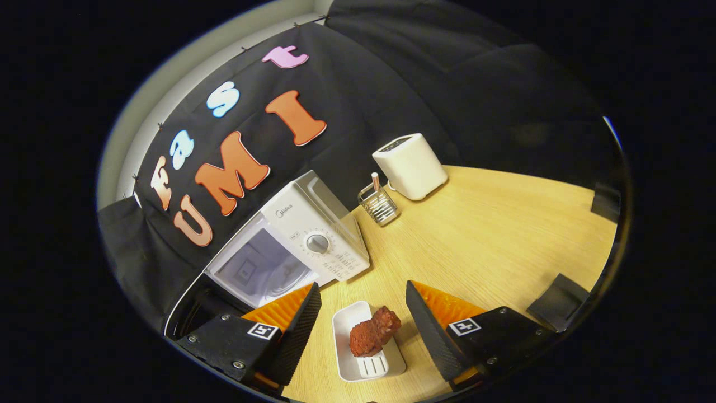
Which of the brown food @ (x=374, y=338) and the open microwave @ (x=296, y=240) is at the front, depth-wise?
the brown food
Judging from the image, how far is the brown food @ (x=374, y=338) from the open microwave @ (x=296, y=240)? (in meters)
0.222 meters
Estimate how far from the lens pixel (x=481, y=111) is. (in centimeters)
48.0 centimeters
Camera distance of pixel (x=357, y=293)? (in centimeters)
29.8 centimeters
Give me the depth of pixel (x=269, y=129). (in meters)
0.622 meters
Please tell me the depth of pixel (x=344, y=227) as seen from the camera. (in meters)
0.364 meters
